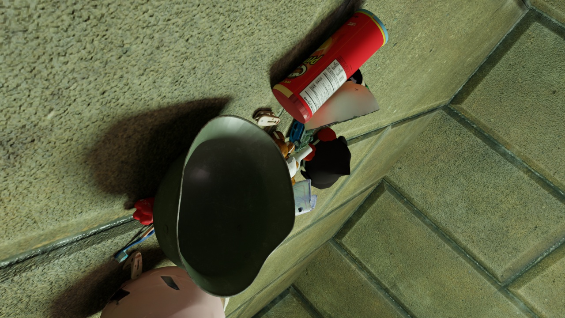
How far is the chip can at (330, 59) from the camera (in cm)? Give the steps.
Edges: (284, 109), (377, 17)
True size parallel to the image plane ≈ 23.4 cm
Apparent size = √((377 − 284)² + (109 − 17)²) = 131 px
Focal length ≈ 410 px
Depth = focal length × true size ÷ apparent size = 410 × 23.4 ÷ 131 = 73.2 cm
